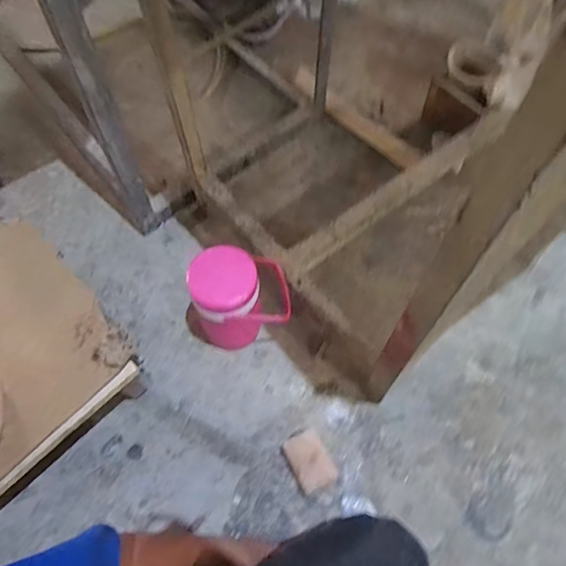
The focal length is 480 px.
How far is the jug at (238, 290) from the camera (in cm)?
81.5
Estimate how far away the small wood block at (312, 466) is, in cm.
76.9
